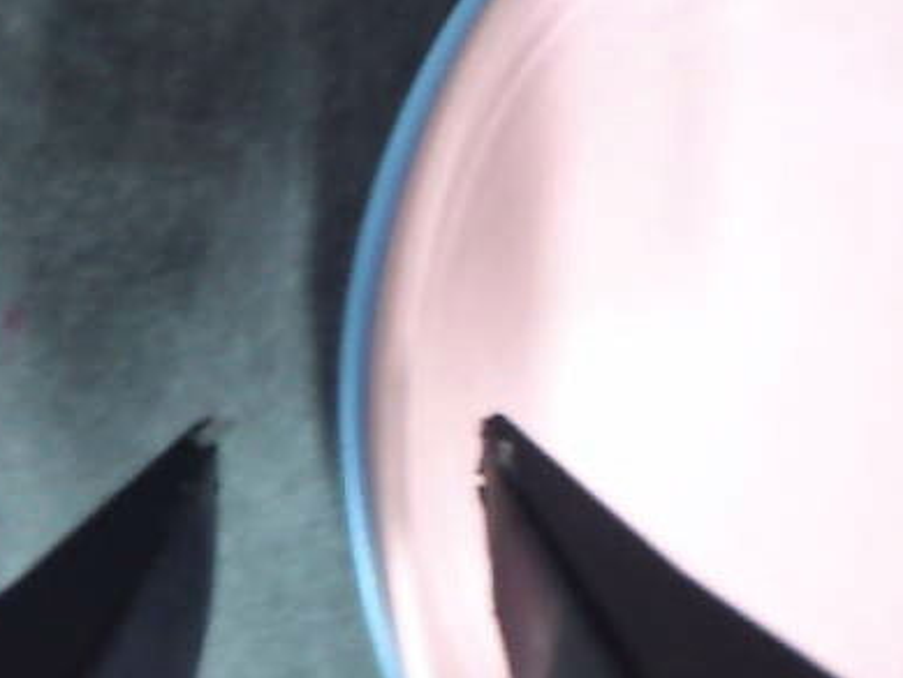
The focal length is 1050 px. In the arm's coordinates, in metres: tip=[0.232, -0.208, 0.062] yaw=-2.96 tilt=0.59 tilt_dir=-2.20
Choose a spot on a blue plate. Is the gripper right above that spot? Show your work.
Blue plate: at (364, 271)
Spot straight below the gripper: (247, 405)
Offset right in the picture: about 0.009 m
Offset up in the picture: about 0.020 m
Picture right, in the arm's axes = (cos(yaw), sin(yaw)) = (cos(-2.96), sin(-2.96)) = (-0.984, -0.181)
Picture up, in the arm's axes = (-sin(yaw), cos(yaw)) = (0.181, -0.984)
Move = offset right * picture right + offset up * picture up = 0.009 * (-0.984, -0.181) + 0.020 * (0.181, -0.984) = (-0.005, -0.021) m
Target = tip + move = (0.232, -0.208) + (-0.005, -0.021) = (0.227, -0.229) m
Distance to move = sqrt((-0.005)^2 + (-0.021)^2) = 0.022 m
Lined up (within 0.02 m)? 0.022 >= 0.02, so no
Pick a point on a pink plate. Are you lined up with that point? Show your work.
Pink plate: at (753, 225)
Spot straight below the gripper: (247, 405)
Offset right in the picture: about 0.091 m
Offset up in the picture: about 0.026 m
Picture right, in the arm's axes = (cos(yaw), sin(yaw)) = (cos(-2.96), sin(-2.96)) = (-0.984, -0.181)
Picture up, in the arm's axes = (-sin(yaw), cos(yaw)) = (0.181, -0.984)
Move = offset right * picture right + offset up * picture up = 0.091 * (-0.984, -0.181) + 0.026 * (0.181, -0.984) = (-0.085, -0.042) m
Target = tip + move = (0.232, -0.208) + (-0.085, -0.042) = (0.147, -0.250) m
Distance to move = sqrt((-0.085)^2 + (-0.042)^2) = 0.095 m
Lined up (within 0.02 m)? 0.095 >= 0.02, so no
